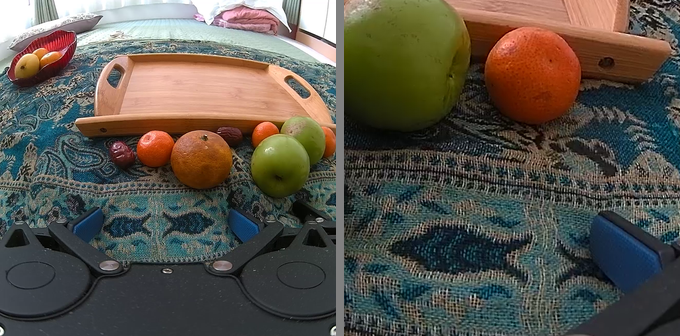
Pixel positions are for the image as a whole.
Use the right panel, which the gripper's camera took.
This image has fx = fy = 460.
The tangerine seen at (533,76) is approximately 4 cm in width.
